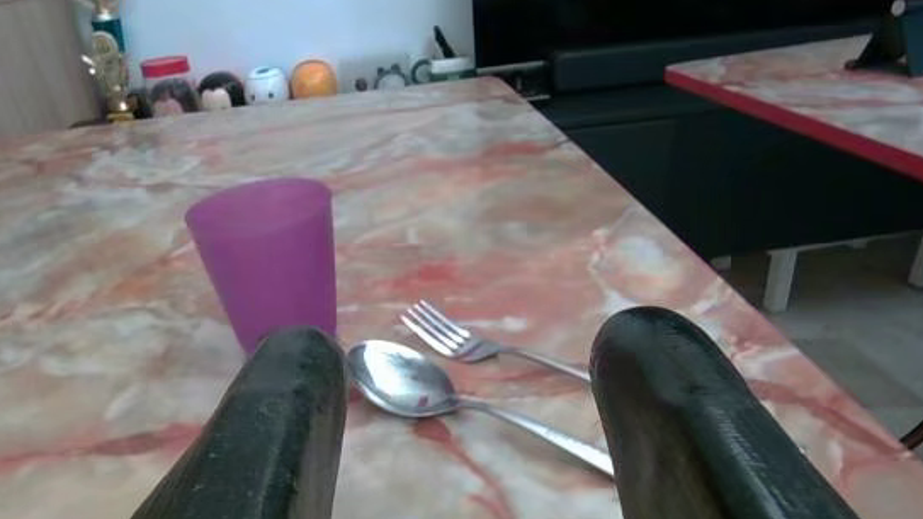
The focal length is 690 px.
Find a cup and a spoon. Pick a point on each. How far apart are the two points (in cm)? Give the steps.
Cup: at (266, 239), depth ≈ 32.5 cm
Spoon: at (393, 375), depth ≈ 31.8 cm
Offset in the image plane ≈ 8.8 cm
Depth offset = 32.5 - 31.8 = 0.7 cm
Straight-line distance = √(offset in the image plane² + depth offset²) = √(8.8² + 0.7²) = 8.8 cm
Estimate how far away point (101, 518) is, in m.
0.28
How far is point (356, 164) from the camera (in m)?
0.68
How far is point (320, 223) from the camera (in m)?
0.34
